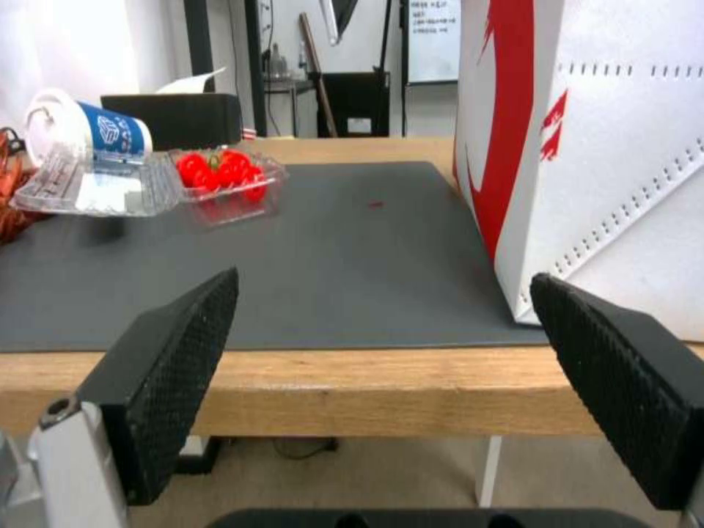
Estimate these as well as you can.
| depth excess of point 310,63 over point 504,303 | 237.3 centimeters |
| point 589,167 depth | 16.3 centimeters |
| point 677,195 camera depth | 16.0 centimeters |
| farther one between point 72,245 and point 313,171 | point 313,171 |
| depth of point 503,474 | 112.7 centimeters |
